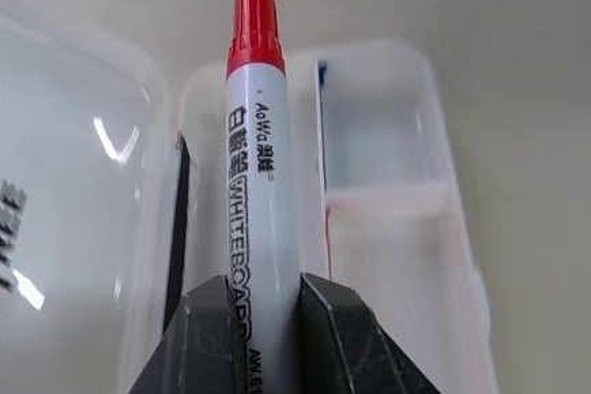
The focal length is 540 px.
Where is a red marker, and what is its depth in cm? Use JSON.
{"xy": [263, 232], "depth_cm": 9.7}
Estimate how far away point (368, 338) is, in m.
0.074
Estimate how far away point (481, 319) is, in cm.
15.0
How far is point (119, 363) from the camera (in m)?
0.162
